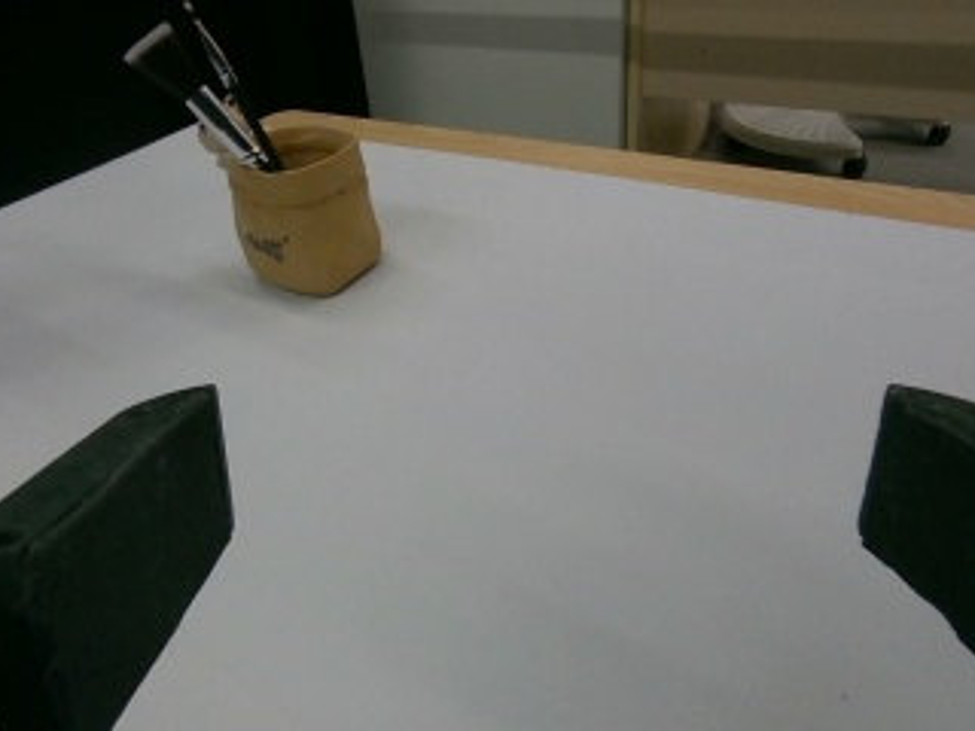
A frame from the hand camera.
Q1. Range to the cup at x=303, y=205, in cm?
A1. 34.9 cm

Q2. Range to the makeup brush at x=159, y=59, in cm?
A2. 31.3 cm

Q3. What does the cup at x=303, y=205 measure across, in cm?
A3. 7.7 cm

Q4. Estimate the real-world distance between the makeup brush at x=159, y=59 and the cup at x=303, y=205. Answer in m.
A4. 0.092 m

